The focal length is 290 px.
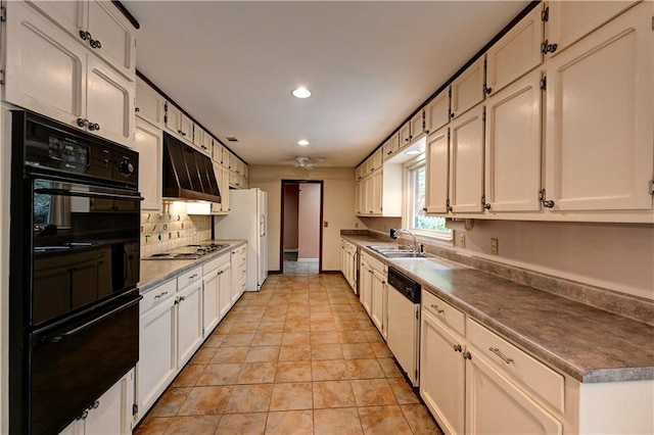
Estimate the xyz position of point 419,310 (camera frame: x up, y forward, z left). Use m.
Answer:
(-0.66, 2.01, -0.65)

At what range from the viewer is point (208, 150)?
3.69m

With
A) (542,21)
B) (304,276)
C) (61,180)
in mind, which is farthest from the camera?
(304,276)

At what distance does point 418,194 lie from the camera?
12.7 feet

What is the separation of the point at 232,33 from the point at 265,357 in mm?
2552

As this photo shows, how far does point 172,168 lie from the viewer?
253 cm

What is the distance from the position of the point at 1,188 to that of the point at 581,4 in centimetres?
220

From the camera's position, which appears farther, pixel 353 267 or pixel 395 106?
pixel 353 267

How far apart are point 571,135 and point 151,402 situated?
2737mm

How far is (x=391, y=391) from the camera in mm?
2146

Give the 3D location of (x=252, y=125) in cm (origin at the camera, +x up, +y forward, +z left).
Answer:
(109, 337, 87)

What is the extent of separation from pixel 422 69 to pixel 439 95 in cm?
35

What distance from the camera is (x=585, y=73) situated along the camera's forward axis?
3.69 feet

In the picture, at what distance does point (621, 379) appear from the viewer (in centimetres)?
84

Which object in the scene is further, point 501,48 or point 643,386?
point 501,48

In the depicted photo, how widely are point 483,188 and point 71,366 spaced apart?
86.6 inches

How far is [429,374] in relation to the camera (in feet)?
6.06

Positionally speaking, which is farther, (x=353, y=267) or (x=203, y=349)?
(x=353, y=267)

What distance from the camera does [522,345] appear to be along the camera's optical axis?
1.03 m

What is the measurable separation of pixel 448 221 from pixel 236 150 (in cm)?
357

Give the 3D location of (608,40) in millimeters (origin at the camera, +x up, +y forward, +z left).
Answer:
(642, 1038, -1019)

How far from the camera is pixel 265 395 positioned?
2094 mm

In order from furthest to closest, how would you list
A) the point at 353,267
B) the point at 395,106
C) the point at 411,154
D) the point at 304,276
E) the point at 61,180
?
1. the point at 304,276
2. the point at 353,267
3. the point at 411,154
4. the point at 395,106
5. the point at 61,180
